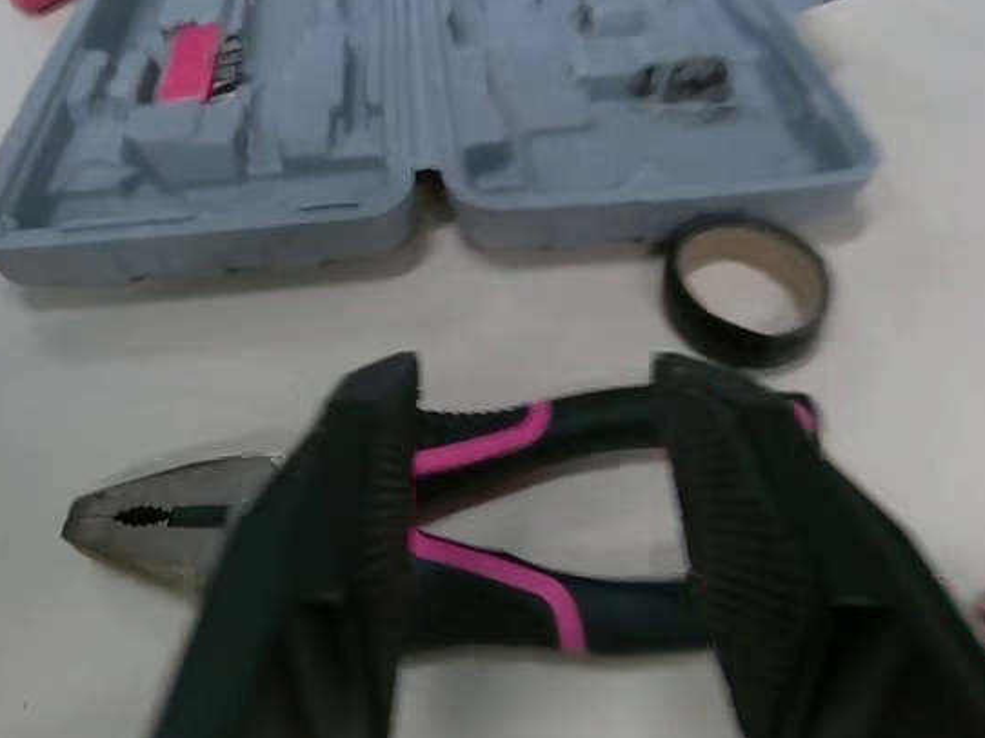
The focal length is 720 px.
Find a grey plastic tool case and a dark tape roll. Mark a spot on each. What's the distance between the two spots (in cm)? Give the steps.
Grey plastic tool case: pixel (464, 39), depth: about 26.3 cm
Dark tape roll: pixel (751, 240), depth: about 19.0 cm
Difference across the image: about 11.3 cm
Depth difference = 26.3 - 19.0 = 7.3 cm
Straight-line distance = sqrt(difference across the image^2 + depth difference^2) = sqrt(11.3^2 + 7.3^2) = 13.5 cm
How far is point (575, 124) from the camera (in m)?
0.23
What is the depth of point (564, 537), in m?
0.15
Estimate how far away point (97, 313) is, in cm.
18.8
